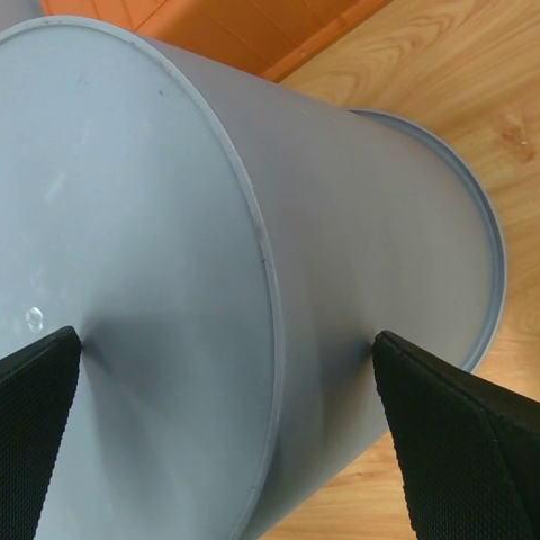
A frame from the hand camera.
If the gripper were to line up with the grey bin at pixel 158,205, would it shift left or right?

left

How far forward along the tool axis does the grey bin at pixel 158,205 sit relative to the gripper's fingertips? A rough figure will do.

~1cm

